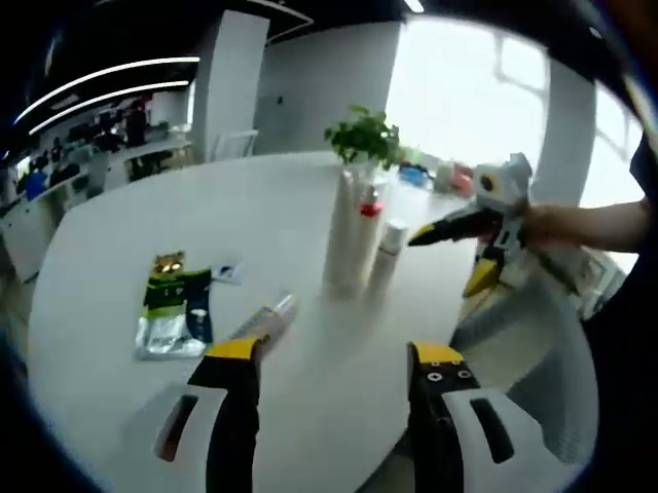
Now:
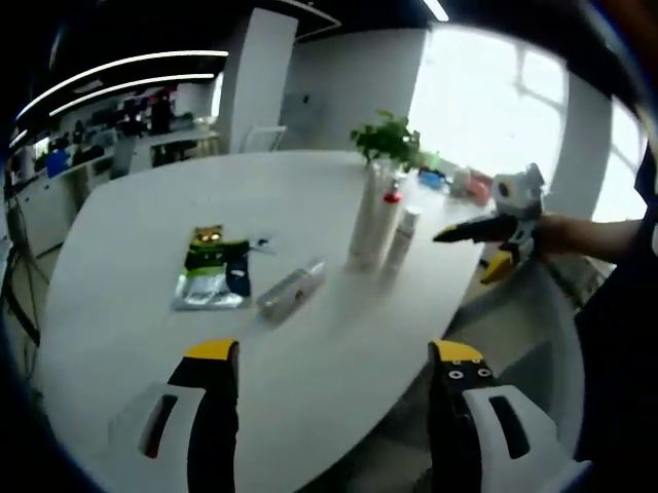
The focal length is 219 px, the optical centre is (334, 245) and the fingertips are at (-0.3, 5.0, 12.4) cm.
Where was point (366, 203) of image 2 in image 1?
[340, 218]
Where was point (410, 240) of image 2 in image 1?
[396, 259]
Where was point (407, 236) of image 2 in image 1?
[392, 255]
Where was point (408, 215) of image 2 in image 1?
[392, 230]
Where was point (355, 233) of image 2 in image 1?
[329, 255]
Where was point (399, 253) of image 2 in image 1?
[384, 272]
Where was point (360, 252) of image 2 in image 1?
[336, 277]
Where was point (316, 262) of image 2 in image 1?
[284, 295]
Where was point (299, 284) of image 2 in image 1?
[265, 327]
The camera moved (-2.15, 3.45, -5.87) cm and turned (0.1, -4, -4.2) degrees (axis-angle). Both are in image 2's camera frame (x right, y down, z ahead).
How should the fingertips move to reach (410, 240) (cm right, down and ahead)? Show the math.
In image 1: (396, 259)
Lens distortion: small
With the camera's turn undone = (396, 259) rotated by (-0.1, 4, 4.2) degrees = (412, 265)
Parallax in y = 265 - 240 = 25 px
Pixels from centre = 265 - 245 = 20 px
Depth = (focal length * move down - pixels from centre * move ahead) / parallax = (219 * 3.45 - 20 * (-5.87)) / 25 = (755.55 - (-117.4)) / 25 = 872.95 / 25 = 34.9 cm
Right of the camera ≈ 12.7 cm
Down from the camera ≈ -0.8 cm
Offset = (right, down, depth) - fingertips = (12.7, -0.8, 34.9) - (-0.3, 5.0, 12.4) = (13.0, -5.8, 22.5) cm
Would the fingertips close on that exact spot? no
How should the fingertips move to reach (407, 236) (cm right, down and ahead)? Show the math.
In image 1: (392, 255)
Lens distortion: small
With the camera's turn undone = (392, 255) rotated by (-0.1, 4, 4.2) degrees = (408, 260)
Parallax in y = 260 - 236 = 24 px
Pixels from centre = 260 - 245 = 15 px
Depth = (focal length * move down - pixels from centre * move ahead) / parallax = (219 * 3.45 - 15 * (-5.87)) / 24 = (755.55 - (-88.05)) / 24 = 843.6 / 24 = 35.1 cm
Right of the camera ≈ 12.3 cm
Down from the camera ≈ -1.5 cm
Offset = (right, down, depth) - fingertips = (12.3, -1.5, 35.1) - (-0.3, 5.0, 12.4) = (12.6, -6.5, 22.7) cm
Would the fingertips close on that exact spot? no
